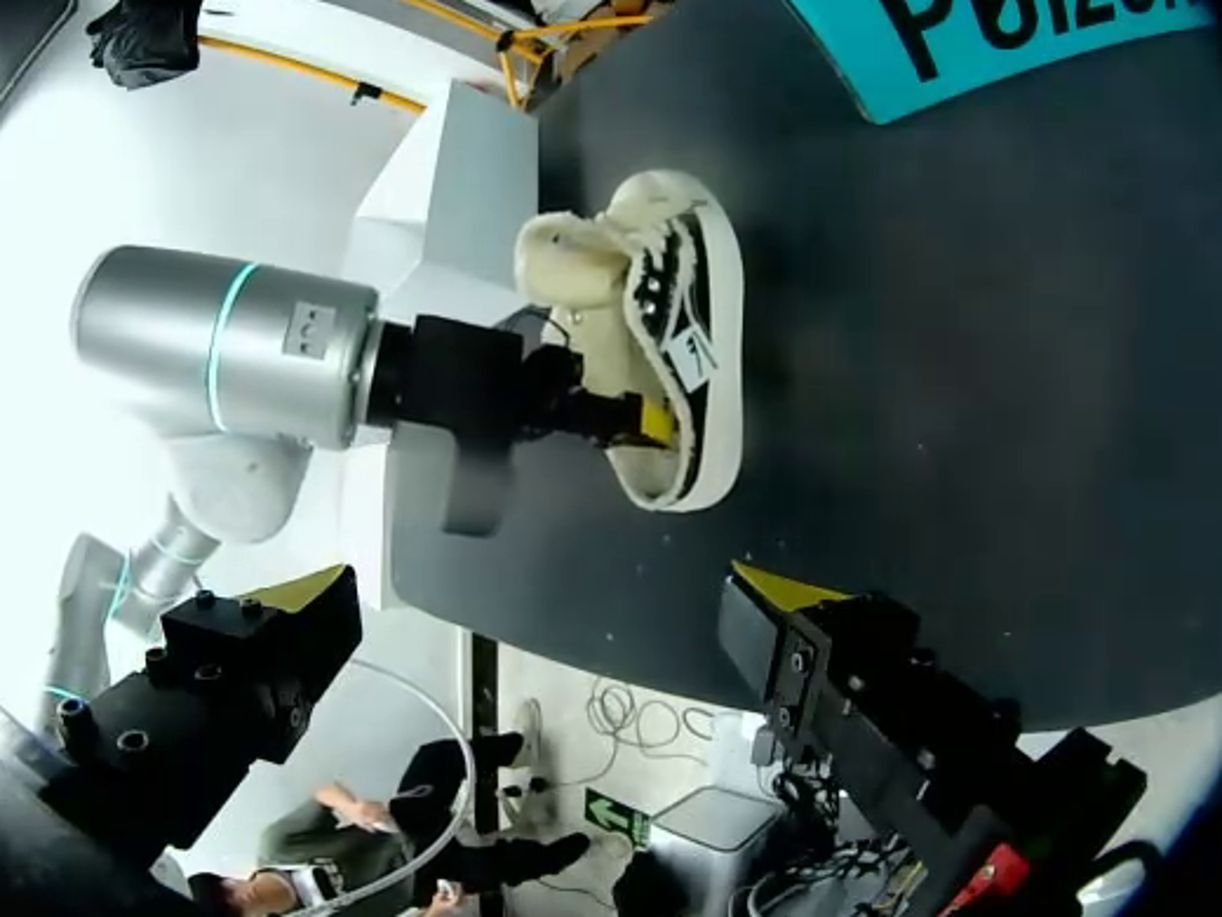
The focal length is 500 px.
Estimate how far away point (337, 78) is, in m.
1.189
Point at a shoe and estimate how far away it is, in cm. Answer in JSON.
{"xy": [642, 283], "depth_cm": 28.6}
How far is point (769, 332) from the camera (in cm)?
30.7
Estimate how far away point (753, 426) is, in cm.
30.7
